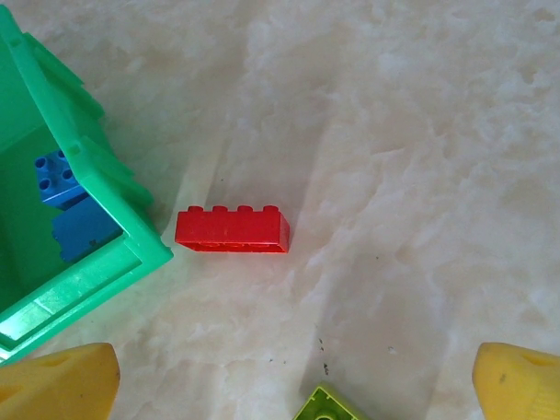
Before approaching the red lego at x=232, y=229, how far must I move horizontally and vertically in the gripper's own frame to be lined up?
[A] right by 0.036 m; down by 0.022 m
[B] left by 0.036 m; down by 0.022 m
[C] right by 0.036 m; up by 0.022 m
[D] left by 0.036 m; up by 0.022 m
[B]
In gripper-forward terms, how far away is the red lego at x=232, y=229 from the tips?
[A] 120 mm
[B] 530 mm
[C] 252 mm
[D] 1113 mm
[A]
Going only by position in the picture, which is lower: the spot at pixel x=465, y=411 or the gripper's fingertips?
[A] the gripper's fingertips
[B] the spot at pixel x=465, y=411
[B]
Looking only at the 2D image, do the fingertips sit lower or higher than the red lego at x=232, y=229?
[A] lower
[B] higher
[A]
